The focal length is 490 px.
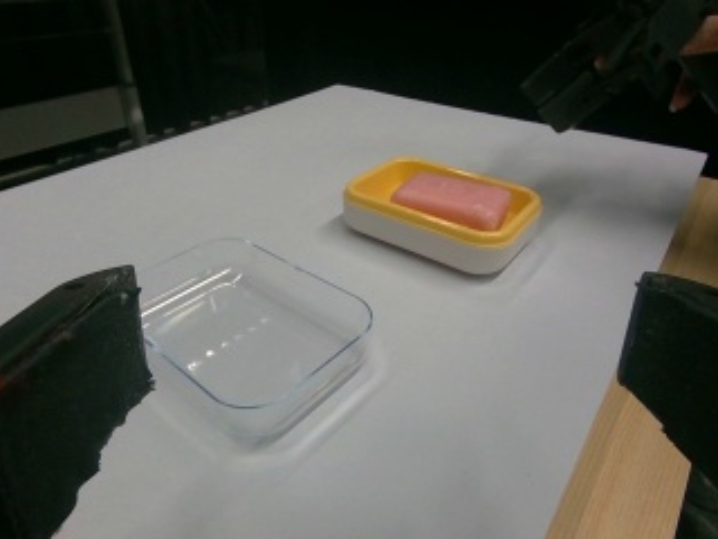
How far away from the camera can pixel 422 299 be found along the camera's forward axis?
0.312 metres

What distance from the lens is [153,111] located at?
2145 millimetres

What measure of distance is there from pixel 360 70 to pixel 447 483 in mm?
947

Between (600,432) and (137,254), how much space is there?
1.017 feet

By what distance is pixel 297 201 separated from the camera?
1.401ft

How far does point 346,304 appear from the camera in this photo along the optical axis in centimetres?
27.9

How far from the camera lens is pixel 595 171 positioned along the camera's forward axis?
49.4cm

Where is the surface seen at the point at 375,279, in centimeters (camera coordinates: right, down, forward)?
(1.1, 0.7, 32.9)

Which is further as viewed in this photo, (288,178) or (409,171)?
(288,178)

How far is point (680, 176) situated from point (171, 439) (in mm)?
514

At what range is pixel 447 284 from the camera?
1.071ft

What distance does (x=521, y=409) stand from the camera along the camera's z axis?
0.240 meters

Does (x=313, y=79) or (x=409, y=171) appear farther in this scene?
(x=313, y=79)

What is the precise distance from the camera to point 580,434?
22.9 centimetres

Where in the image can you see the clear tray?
(254, 331)

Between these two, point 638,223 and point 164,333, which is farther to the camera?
point 638,223

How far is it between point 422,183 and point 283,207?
0.408 feet

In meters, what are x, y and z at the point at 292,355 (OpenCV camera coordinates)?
(-0.037, 0.047, 0.266)
